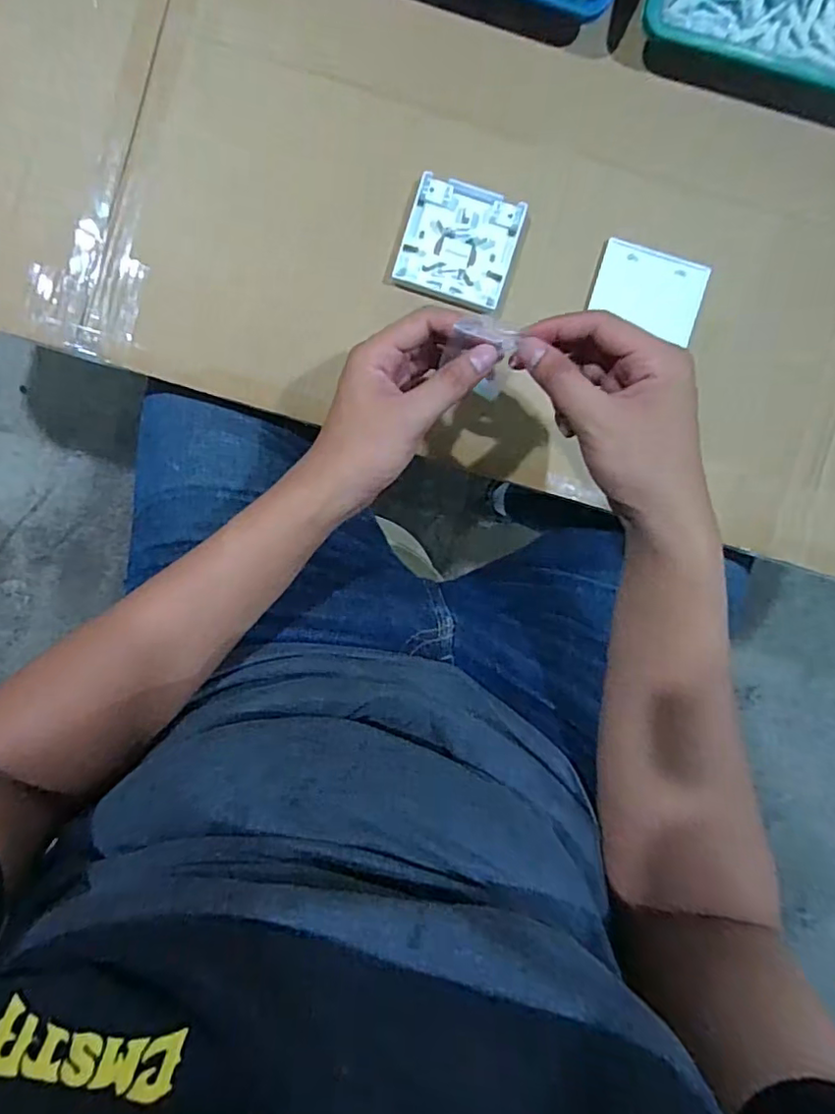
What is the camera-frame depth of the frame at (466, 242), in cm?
47.4
